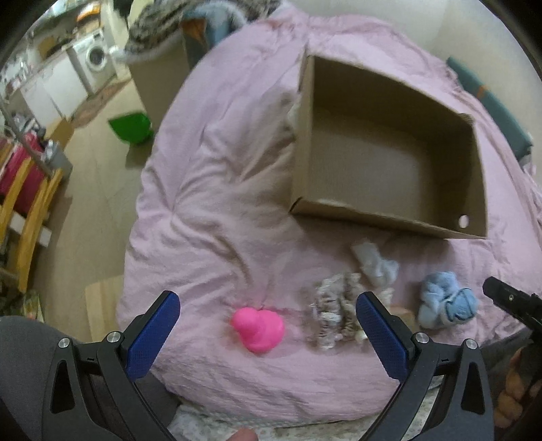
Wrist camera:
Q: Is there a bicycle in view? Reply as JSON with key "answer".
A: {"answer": "no"}
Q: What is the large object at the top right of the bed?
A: It is an open, empty cardboard box.
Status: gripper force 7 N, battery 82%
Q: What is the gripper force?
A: 7 N
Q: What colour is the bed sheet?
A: The bed sheet is pale pink.
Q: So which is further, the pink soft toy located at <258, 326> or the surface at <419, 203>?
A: the surface at <419, 203>
